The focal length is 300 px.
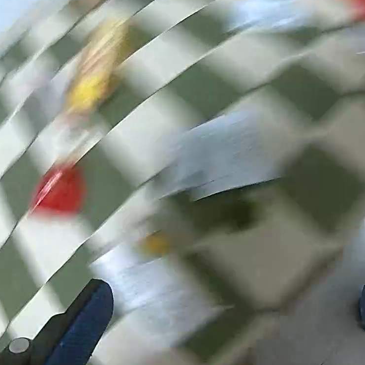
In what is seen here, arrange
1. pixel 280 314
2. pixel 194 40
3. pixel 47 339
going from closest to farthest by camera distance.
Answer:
pixel 47 339 < pixel 280 314 < pixel 194 40

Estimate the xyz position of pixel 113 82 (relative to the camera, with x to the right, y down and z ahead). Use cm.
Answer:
(-9.3, -13.0, 37.3)

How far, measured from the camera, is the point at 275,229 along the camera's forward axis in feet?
0.849

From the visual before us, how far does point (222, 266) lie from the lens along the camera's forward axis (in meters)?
0.257

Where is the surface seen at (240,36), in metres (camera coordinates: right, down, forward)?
(0.071, -0.195, 0.362)

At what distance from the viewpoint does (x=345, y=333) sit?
825 mm

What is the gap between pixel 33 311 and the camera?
0.279m

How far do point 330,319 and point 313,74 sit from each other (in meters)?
0.874

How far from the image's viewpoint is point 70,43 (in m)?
0.436

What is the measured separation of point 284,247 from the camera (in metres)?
0.251

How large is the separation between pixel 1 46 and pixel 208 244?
0.494 meters

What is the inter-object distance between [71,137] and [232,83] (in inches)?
7.93

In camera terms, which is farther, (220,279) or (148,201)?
(148,201)

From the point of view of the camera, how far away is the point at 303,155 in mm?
280

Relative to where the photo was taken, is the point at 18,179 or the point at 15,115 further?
the point at 15,115

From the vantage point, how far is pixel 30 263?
301 mm

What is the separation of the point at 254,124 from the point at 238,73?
3.03 inches
